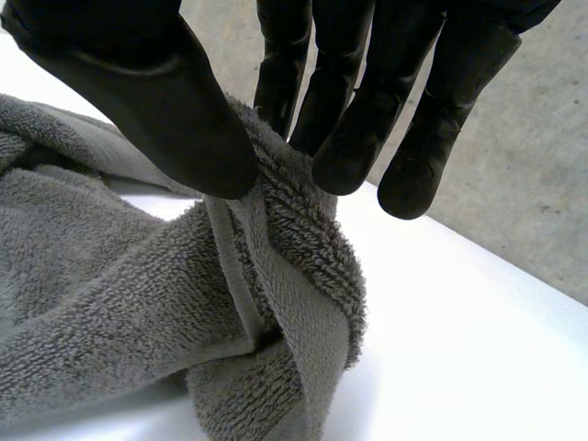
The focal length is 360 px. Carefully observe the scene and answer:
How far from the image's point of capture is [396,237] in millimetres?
548

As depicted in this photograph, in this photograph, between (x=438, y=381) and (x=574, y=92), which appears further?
(x=574, y=92)

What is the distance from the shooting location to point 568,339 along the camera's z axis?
45.6 cm

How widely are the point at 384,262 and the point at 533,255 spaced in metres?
0.313

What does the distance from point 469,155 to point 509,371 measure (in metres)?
0.374

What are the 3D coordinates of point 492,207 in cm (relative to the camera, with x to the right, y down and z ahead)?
(34.7, -1.8, 61.8)

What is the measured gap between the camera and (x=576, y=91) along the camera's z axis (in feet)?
1.734

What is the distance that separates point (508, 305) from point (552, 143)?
0.884 ft

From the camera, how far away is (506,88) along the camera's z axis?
0.571 metres

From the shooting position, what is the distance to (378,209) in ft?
2.028

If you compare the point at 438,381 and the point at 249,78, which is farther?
the point at 249,78

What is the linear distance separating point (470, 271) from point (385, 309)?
220 millimetres

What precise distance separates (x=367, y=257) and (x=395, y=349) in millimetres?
143

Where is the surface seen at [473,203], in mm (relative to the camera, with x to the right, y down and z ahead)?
(321, -25, 632)

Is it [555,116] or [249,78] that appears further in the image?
[249,78]

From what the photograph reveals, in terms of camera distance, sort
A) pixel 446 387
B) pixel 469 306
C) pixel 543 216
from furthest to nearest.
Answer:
1. pixel 543 216
2. pixel 469 306
3. pixel 446 387

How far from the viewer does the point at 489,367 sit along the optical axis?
0.363 m

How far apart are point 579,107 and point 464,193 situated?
0.657ft

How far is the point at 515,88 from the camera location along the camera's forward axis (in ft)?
1.853

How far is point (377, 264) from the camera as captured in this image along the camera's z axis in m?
0.461

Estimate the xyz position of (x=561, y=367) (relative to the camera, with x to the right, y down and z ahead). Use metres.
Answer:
(0.302, 0.168, 0.400)

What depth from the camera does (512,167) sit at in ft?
1.937

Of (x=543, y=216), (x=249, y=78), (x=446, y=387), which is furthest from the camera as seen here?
(x=249, y=78)
